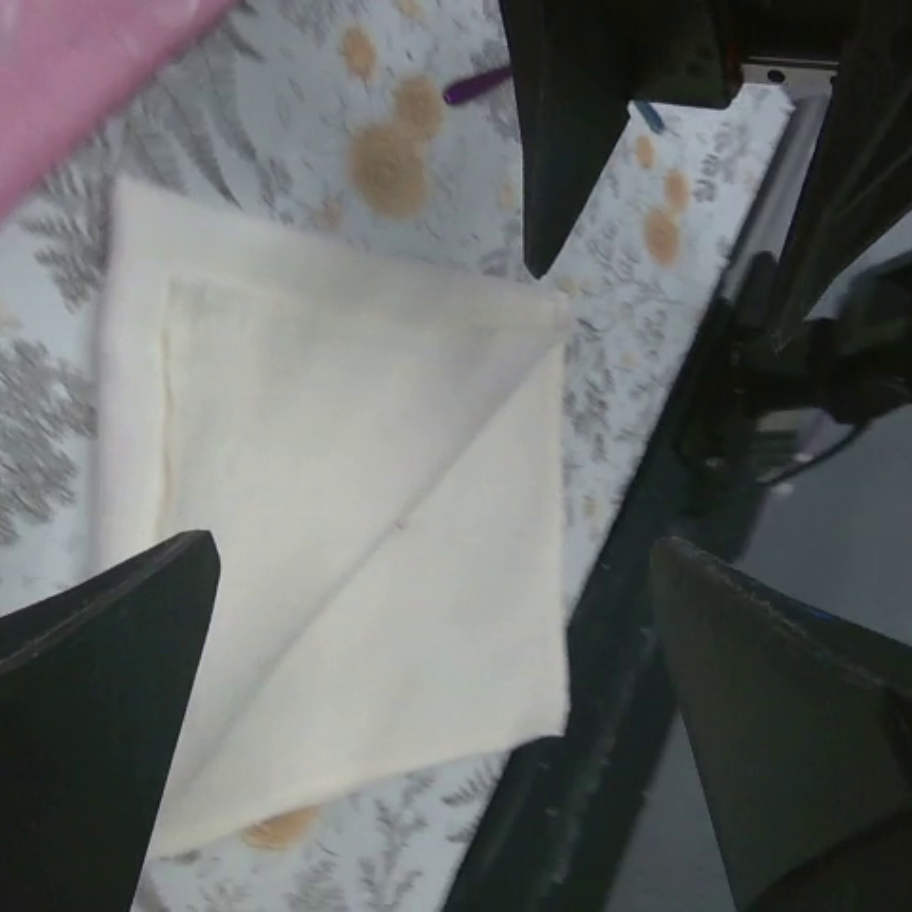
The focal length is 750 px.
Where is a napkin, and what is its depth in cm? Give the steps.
Pixel: (323, 403)
Edge pixels: (331, 797), (334, 243)
Apparent size = sqrt((334 - 331)^2 + (797 - 243)^2) = 554 px
True size ≈ 24.3 cm
Depth = focal length * true size / apparent size = 750 * 24.3 / 554 = 32.9 cm
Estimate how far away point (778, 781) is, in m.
0.093
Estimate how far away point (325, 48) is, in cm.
33.9
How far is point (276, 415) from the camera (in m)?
0.311
